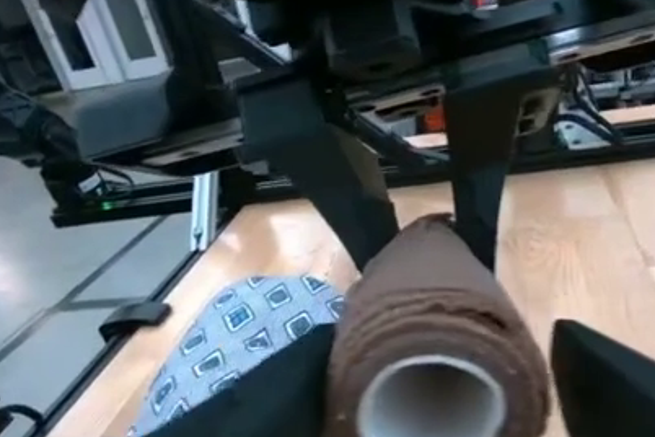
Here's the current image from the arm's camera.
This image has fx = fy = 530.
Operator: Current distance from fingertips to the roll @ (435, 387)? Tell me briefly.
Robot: Right now, the roll @ (435, 387) is 2.5 centimeters from the gripper tips.
